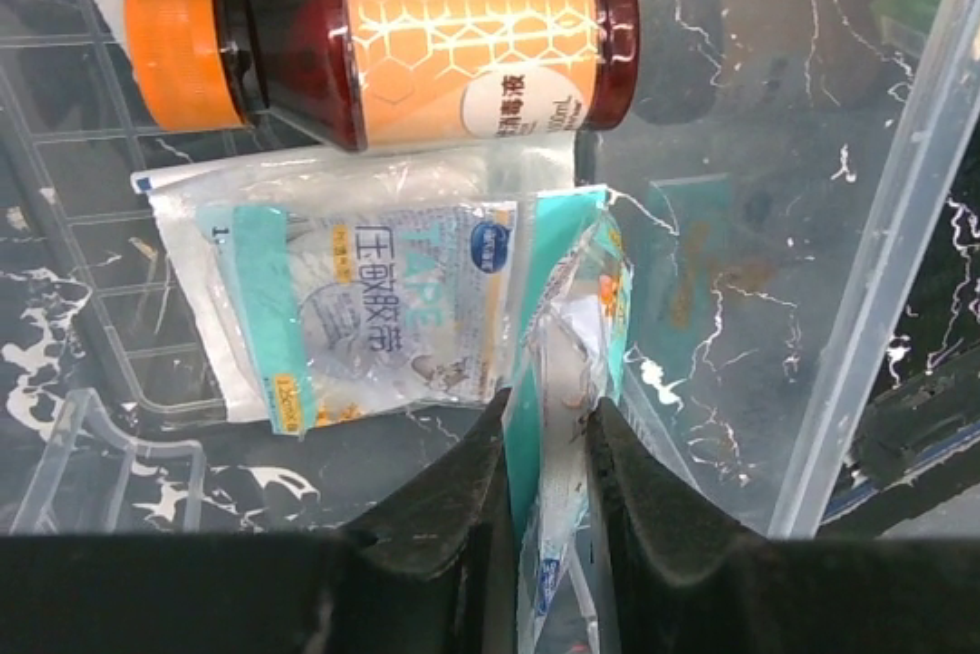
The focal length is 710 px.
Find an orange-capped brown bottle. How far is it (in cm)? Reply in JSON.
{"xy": [395, 38], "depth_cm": 13.4}
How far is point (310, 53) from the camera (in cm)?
13.4
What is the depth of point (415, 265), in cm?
17.8
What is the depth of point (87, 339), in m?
0.199
